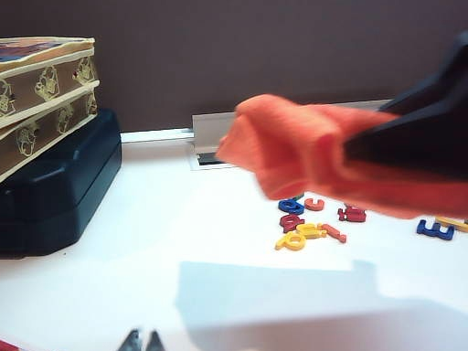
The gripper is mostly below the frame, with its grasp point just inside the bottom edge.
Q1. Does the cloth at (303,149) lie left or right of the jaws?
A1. Right.

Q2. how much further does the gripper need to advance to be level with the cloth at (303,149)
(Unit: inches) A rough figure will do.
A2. 6 inches.

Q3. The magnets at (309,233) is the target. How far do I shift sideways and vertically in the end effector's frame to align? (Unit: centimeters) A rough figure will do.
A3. 14 centimeters right; 18 centimeters down.

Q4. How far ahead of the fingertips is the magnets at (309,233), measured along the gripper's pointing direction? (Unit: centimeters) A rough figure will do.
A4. 30 centimeters.

